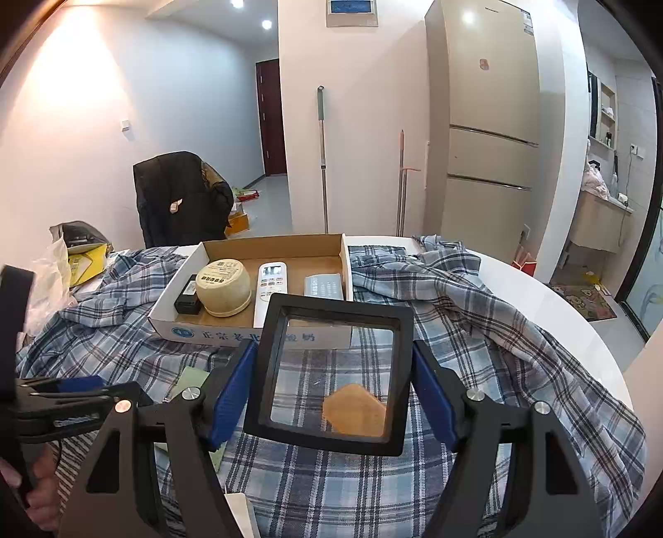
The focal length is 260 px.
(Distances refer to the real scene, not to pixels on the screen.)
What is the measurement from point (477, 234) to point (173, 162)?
1750mm

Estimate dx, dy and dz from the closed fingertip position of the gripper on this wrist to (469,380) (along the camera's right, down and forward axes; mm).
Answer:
(135, 66, 79)

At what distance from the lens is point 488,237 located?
1177mm

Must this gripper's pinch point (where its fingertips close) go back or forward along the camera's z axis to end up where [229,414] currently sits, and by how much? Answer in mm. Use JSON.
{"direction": "back", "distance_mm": 54}

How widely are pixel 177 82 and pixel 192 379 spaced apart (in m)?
2.810

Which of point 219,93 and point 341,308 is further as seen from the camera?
point 219,93

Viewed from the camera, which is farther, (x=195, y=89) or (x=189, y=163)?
(x=195, y=89)

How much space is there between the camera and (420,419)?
0.608 ft

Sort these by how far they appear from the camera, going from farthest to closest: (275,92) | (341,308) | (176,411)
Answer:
(275,92) → (341,308) → (176,411)

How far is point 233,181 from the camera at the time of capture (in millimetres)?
3160

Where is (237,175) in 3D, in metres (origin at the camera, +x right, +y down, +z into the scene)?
(-1.311, -1.427, 3.228)

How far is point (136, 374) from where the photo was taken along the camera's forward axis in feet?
0.696

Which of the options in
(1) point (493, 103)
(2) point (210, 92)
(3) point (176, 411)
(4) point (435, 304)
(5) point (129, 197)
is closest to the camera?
(3) point (176, 411)

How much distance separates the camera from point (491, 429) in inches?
2.07

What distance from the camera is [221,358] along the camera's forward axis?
0.241 meters

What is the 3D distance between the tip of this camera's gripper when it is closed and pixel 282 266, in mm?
241

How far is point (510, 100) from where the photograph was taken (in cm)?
74.3

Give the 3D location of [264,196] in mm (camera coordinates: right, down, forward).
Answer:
(-870, -1055, 3170)

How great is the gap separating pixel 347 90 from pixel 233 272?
150.2 centimetres

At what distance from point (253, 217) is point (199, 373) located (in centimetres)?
251.4

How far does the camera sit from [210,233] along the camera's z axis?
4.677 feet

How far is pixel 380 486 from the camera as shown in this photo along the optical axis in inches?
5.51

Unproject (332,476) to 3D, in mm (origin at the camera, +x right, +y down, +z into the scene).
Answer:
(2, 153, 150)

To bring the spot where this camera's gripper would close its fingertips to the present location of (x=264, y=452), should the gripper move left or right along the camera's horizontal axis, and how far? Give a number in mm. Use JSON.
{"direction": "left", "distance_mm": 55}

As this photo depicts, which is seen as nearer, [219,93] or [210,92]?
[210,92]

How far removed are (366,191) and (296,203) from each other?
1.604 feet

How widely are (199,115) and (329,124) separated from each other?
6.008ft
